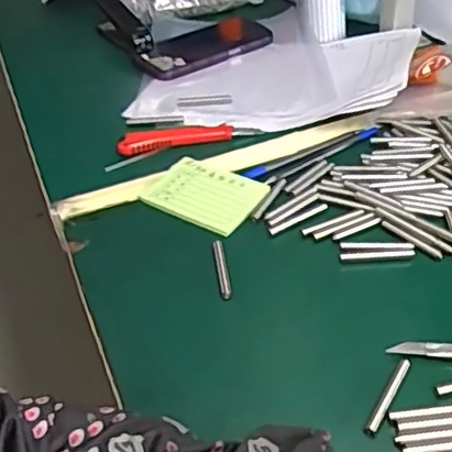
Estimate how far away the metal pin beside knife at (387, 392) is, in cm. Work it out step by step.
Edges: (407, 359), (368, 435)
True span parallel to the image plane ~ 5.4 cm
Span in the image = sqrt((407 - 368)**2 + (435 - 359)**2) = 85 px
Focal length ~ 650 px
Distance from the camera = focal length * true span / span in the image = 650 * 5.4 / 85 = 41.3 cm
